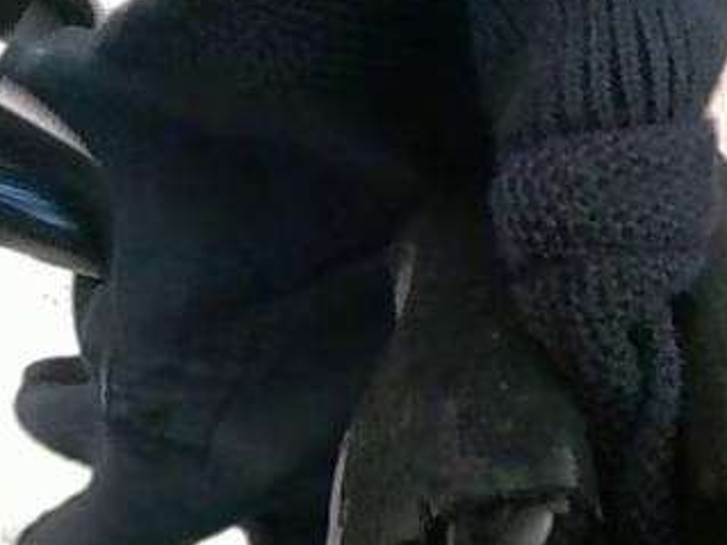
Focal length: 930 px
Question: What's the distance from my viewpoint to pixel (174, 12)?
Answer: ~7.9 centimetres

Question: What's the distance to pixel (311, 44) from the camera position?
Answer: ~7.6 centimetres

Question: Please identify which of pixel (201, 69) and pixel (595, 290) is nearest the camera.
Answer: pixel (595, 290)

Question: Give me the range from the camera to pixel (618, 523).
Answer: ~5.6 centimetres

